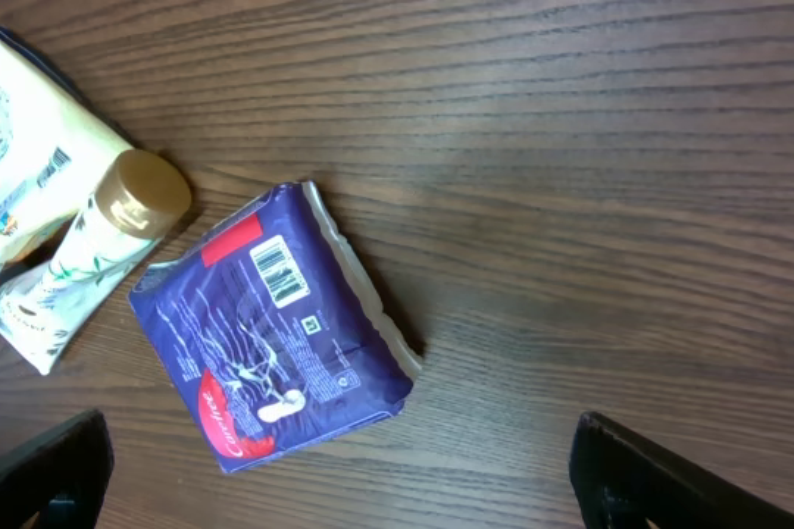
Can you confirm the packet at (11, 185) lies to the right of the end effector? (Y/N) N
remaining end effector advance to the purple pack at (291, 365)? 0.127m
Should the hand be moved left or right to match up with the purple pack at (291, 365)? left
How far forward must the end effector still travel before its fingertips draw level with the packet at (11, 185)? 0.224m
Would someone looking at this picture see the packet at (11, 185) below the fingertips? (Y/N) N
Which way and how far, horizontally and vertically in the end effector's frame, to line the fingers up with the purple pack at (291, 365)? 0.024m left; 0.077m down
